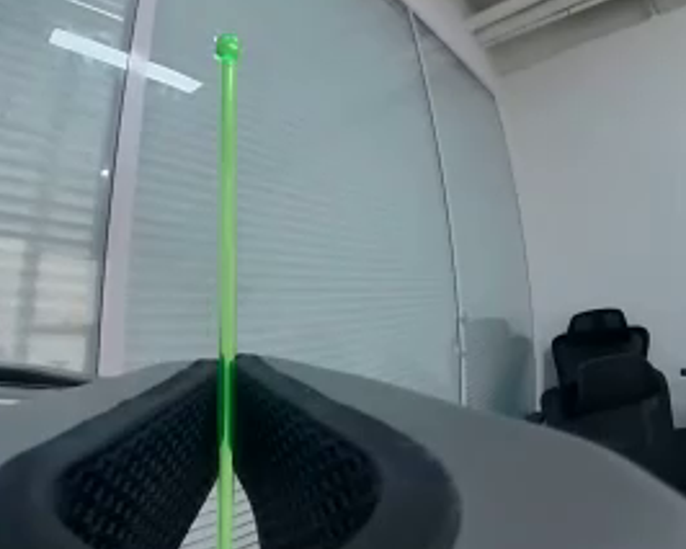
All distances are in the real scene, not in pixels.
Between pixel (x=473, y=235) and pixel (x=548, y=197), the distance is 116 centimetres.
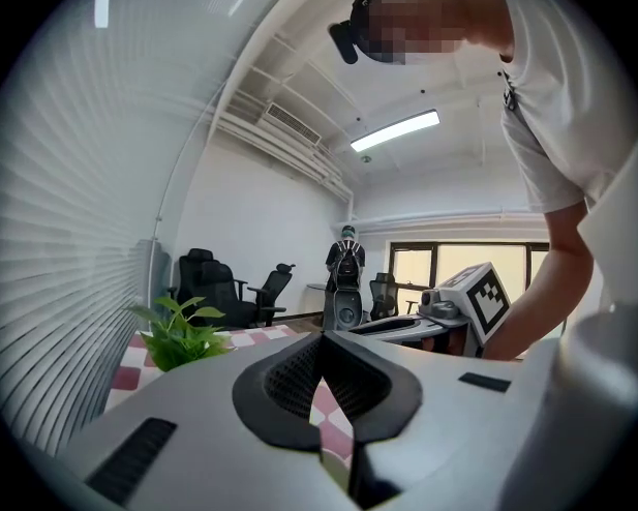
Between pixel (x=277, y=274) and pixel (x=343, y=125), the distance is 266 centimetres.
